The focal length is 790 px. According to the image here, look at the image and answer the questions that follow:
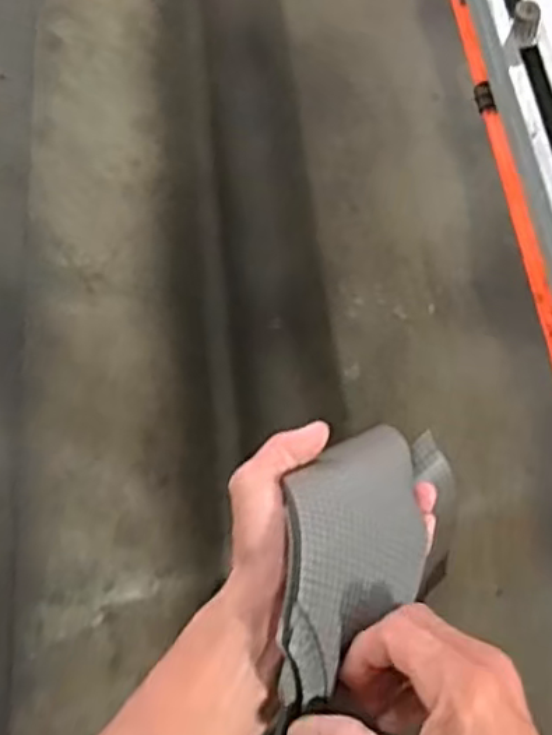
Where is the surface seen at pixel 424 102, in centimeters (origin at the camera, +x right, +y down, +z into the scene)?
(28.7, -51.9, 146.3)

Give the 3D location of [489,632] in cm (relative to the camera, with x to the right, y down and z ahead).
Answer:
(31.6, 38.1, 118.7)

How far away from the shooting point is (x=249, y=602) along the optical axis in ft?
1.32

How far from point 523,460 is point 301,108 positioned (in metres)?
0.76

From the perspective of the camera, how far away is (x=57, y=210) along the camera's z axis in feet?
4.74

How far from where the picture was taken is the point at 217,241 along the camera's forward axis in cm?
141.9

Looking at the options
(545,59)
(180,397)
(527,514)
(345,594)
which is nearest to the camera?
(345,594)

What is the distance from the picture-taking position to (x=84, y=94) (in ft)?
4.97

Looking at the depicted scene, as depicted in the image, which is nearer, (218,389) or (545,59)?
(545,59)

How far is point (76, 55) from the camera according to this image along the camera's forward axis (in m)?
1.55

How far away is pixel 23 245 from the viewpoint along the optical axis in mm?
1452

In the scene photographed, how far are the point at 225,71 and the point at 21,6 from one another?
0.47 meters

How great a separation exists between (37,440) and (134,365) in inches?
7.32

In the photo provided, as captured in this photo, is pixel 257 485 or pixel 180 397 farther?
pixel 180 397

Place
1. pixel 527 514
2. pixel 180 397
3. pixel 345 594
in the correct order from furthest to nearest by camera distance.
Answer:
1. pixel 180 397
2. pixel 527 514
3. pixel 345 594

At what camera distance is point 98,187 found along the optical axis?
4.764 ft

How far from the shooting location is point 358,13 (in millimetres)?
1516

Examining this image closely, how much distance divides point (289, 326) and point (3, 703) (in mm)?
673

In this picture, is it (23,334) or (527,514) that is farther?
(23,334)

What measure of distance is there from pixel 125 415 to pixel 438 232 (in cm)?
62.3

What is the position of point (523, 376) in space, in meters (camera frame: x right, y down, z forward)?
(0.408, 0.015, 1.269)

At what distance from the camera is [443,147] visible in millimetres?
1446

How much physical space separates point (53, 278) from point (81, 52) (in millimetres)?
481
